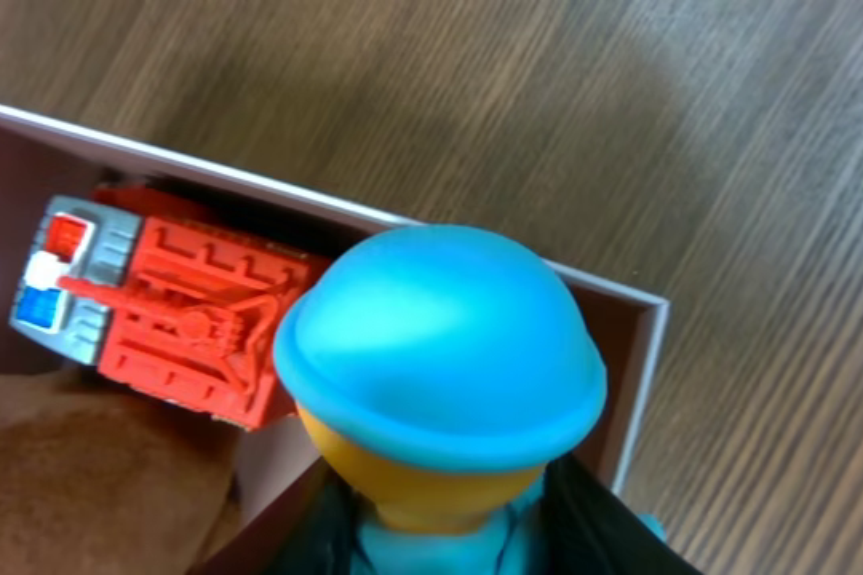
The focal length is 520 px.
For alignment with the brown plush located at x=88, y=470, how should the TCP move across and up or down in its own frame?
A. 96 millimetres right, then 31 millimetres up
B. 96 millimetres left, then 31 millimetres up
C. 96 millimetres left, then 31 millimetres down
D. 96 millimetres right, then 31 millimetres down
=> C
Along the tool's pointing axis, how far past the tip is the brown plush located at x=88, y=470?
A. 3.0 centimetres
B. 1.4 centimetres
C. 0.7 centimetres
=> A
